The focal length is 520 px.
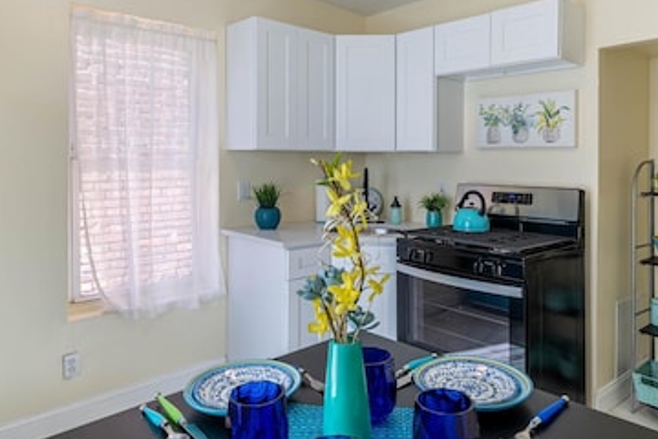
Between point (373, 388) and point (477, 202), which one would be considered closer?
point (373, 388)

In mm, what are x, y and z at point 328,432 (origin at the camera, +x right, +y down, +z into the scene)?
(2, 353, 910)

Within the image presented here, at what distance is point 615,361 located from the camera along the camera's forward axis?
2874 millimetres

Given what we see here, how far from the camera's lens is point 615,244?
2.81 metres

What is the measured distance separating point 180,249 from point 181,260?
0.20ft

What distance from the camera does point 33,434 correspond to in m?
2.54

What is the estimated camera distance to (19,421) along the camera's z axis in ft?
8.22

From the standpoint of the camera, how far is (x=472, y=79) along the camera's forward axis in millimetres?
3160

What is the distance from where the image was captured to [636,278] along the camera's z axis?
9.68 feet

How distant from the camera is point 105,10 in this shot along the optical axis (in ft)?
8.43

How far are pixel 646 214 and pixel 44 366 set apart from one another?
3266mm

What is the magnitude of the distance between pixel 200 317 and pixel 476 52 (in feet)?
7.17

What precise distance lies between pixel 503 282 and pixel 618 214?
3.18ft

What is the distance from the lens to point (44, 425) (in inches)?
101

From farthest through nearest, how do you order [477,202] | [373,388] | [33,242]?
[477,202]
[33,242]
[373,388]

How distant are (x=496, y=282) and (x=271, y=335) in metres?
1.20

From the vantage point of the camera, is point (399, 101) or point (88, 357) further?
point (399, 101)

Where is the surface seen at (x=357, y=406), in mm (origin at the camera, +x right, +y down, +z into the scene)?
(50, 309, 900)

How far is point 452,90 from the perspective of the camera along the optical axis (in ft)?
10.3

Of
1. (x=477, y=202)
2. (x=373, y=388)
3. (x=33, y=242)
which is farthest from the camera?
(x=477, y=202)

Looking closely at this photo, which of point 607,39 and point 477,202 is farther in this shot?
point 477,202

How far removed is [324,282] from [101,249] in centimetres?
212

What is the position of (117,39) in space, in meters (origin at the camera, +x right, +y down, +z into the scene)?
(-1.07, -0.92, 2.62)
